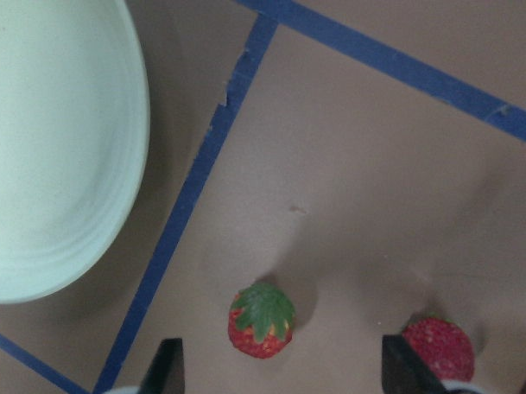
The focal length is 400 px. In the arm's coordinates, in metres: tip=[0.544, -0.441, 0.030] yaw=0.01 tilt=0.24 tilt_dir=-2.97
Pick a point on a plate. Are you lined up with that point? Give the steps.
Plate: at (62, 107)
Going straight down, the gripper lands at: (286, 340)
Offset right in the image ≈ -0.110 m
Offset up in the image ≈ 0.104 m
Image right, in the arm's axes = (cos(yaw), sin(yaw)) = (cos(0.01), sin(0.01)) = (1.000, 0.010)
Image up, in the arm's axes = (-sin(yaw), cos(yaw)) = (-0.010, 1.000)
Move = offset right × image right + offset up × image up = -0.110 × (1.000, 0.010) + 0.104 × (-0.010, 1.000) = (-0.111, 0.103) m
Target = tip + move = (0.544, -0.441) + (-0.111, 0.103) = (0.433, -0.338) m
Length of the move = √((-0.111)² + 0.103²) = 0.151 m
Lined up (within 0.02 m)? 0.151 ≥ 0.02, so no
